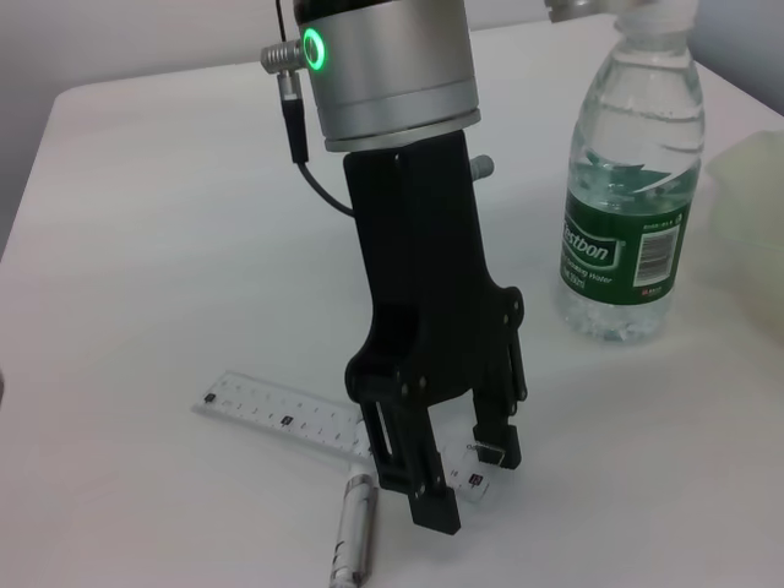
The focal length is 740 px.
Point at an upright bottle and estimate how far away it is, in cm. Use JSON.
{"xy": [627, 184], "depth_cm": 33.9}
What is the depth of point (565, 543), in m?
0.30
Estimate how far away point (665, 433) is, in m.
0.35
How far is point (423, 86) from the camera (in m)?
0.23
